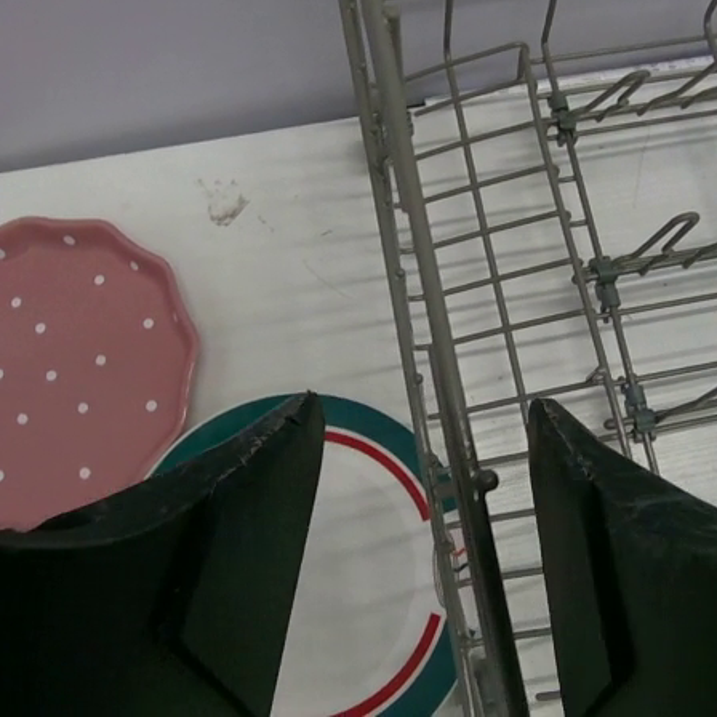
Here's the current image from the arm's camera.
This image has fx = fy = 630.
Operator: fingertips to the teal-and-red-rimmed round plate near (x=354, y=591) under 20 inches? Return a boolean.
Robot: true
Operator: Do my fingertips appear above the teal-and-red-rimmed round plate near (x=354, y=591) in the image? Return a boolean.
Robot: true
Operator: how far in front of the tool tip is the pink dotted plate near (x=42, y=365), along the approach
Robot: 14.1 centimeters
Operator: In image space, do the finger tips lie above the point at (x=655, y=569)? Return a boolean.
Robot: true
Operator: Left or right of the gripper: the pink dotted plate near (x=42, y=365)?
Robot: left
